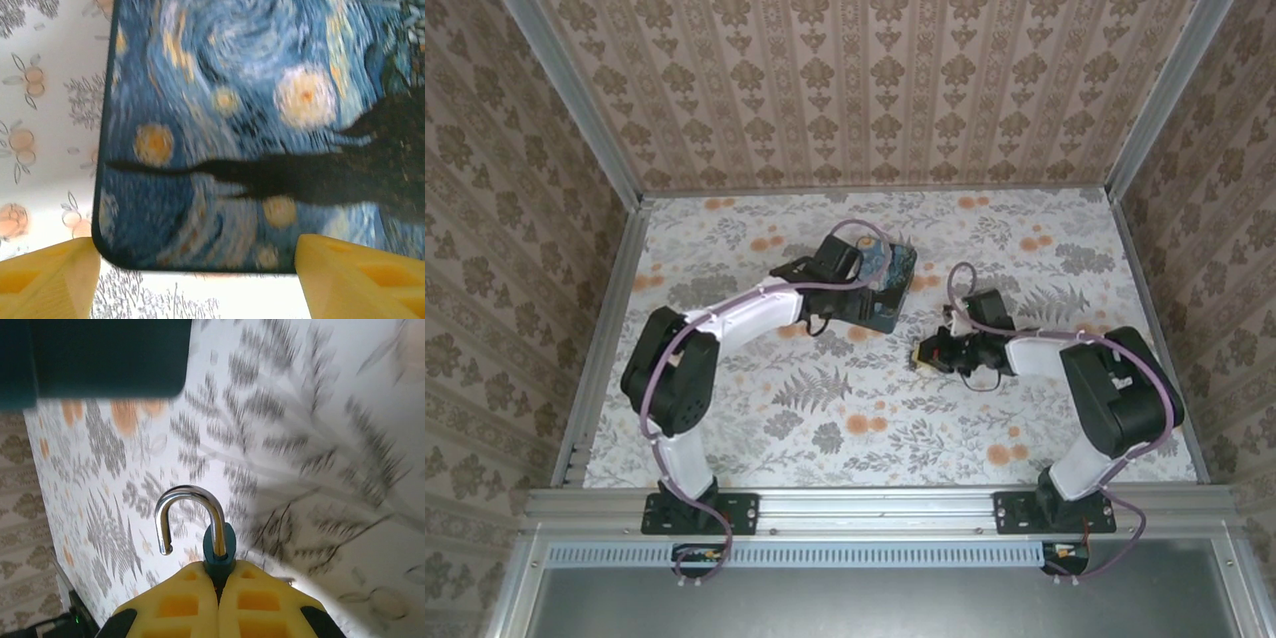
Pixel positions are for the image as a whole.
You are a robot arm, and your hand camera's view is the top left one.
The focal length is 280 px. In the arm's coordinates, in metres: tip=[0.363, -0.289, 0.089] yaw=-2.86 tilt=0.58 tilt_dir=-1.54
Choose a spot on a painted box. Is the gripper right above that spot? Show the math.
Painted box: pixel (251, 115)
Going straight down, the gripper lands at: (200, 248)
Error right in the image ≈ 0.017 m
Error up in the image ≈ 0.044 m
Image right, in the arm's axes = (cos(yaw), sin(yaw)) = (cos(-2.86), sin(-2.86)) = (-0.961, -0.278)
Image up, in the arm's axes = (-sin(yaw), cos(yaw)) = (0.278, -0.961)
Move = error right × image right + error up × image up = 0.017 × (-0.961, -0.278) + 0.044 × (0.278, -0.961) = (-0.004, -0.047) m
Goal = tip + move = (0.363, -0.289) + (-0.004, -0.047) = (0.359, -0.336) m
Distance to move = √((-0.004)² + (-0.047)²) = 0.047 m
Lined up (within 0.02 m)? 0.047 ≥ 0.02, so no
